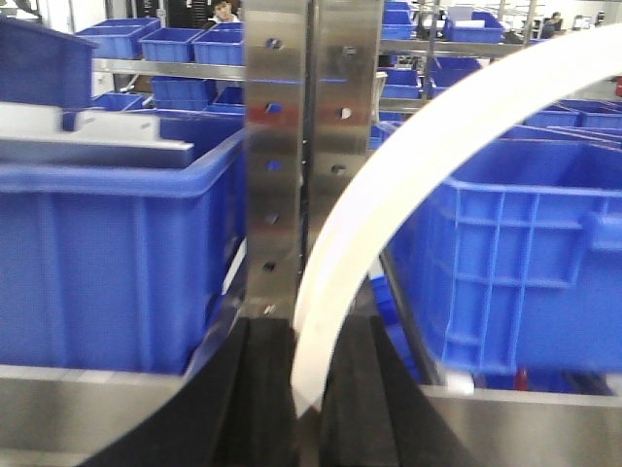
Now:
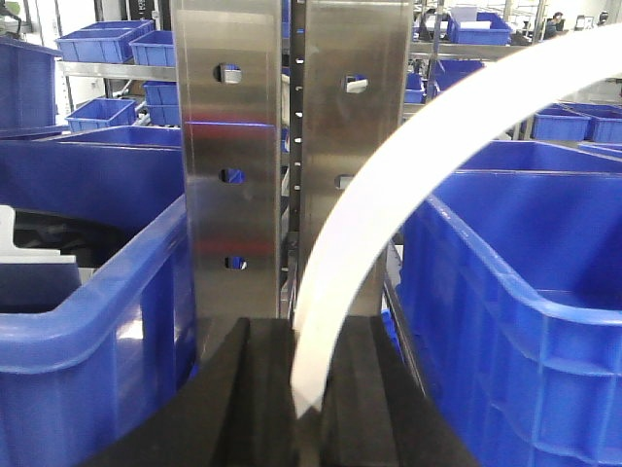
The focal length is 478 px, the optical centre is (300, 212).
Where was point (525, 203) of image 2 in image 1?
[486, 163]
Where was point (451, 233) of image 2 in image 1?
hidden
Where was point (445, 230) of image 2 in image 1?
hidden
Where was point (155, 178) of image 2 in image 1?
hidden
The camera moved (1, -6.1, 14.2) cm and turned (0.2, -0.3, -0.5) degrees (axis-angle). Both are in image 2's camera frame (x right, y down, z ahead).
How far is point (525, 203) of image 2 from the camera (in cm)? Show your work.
Same point in image 1: (486, 163)
Lens distortion: small
Corrected for the turn = (486, 163) rotated by (-0.2, 0.3, 0.5) degrees = (489, 166)
Parallax in y = 166 − 203 = -37 px
Pixels from centre = 166 − 212 = -46 px
Depth = (focal length × move down − pixels from centre × move ahead) / parallax = (478 × (-6.1) − (-46) × 14.2) / (-37) = (-2915.8 − (-653.2)) / (-37) = -2262.6 / (-37) = 61.2 cm
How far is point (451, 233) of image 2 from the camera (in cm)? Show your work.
Same point in image 1: hidden, so can't triangulate
Depth by eye ≈ 37.4 cm
